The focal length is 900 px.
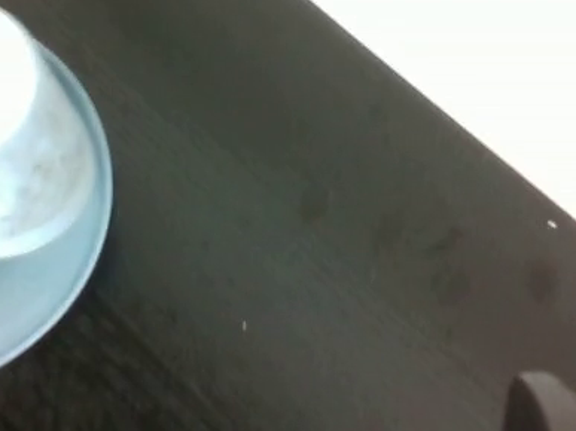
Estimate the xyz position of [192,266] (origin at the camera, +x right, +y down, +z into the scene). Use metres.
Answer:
(-0.045, 0.024, 0.424)

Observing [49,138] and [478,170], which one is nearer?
[49,138]

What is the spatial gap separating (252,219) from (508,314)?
0.13m

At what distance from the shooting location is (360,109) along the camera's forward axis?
18.36 inches

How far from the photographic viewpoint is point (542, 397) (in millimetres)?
107

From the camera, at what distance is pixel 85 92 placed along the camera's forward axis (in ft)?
1.43

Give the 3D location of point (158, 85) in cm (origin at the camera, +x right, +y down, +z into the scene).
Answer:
(-6.5, -6.5, 44.5)

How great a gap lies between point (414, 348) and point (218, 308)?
3.69 inches

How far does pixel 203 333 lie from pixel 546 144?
7.64 inches

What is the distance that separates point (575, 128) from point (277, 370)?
0.19 metres

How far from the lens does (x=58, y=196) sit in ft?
1.24

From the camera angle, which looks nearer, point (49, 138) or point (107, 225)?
point (49, 138)

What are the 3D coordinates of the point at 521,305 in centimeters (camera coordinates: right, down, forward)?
(11.1, 4.3, 44.5)

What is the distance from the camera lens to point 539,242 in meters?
0.46

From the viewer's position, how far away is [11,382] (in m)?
0.40

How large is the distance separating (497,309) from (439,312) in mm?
28

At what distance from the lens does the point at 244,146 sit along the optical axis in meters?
0.45

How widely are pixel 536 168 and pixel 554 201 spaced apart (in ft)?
0.07

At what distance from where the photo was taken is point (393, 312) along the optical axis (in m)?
0.43

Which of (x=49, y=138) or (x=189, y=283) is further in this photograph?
(x=189, y=283)

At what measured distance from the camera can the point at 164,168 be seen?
0.43 m
